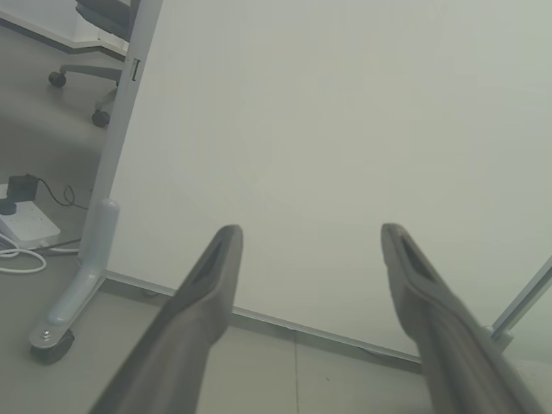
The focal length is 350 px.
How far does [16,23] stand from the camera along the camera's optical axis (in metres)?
2.414

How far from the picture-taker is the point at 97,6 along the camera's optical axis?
1.588 metres

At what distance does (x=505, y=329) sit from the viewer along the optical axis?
2.866ft

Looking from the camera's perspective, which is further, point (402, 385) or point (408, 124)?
point (402, 385)

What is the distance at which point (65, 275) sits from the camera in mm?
830

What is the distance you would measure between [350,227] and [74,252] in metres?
0.674

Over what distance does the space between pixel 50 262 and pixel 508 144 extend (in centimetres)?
103.2

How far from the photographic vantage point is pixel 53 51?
7.669 ft

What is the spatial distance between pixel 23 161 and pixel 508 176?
4.504 ft

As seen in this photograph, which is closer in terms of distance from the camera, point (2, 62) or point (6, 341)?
point (6, 341)

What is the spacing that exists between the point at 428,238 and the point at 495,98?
1.037 ft

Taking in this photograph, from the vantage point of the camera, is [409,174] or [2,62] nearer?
[409,174]

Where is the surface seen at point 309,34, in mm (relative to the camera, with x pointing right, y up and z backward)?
(56, 283, -565)

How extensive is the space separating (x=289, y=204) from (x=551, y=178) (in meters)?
0.567

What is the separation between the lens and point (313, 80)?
59.8cm

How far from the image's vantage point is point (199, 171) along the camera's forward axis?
2.215ft

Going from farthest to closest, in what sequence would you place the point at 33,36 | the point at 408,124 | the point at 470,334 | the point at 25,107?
the point at 33,36
the point at 25,107
the point at 408,124
the point at 470,334

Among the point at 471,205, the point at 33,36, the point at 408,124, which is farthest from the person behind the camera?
the point at 33,36

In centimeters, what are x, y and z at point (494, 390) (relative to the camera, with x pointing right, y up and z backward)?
(3.4, -2.8, -4.9)

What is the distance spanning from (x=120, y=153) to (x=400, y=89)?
0.517m

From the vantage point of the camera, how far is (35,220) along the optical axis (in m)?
0.913

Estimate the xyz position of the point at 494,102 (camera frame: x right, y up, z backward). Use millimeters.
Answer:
(412, 198, -607)

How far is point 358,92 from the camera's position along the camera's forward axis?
60.4cm
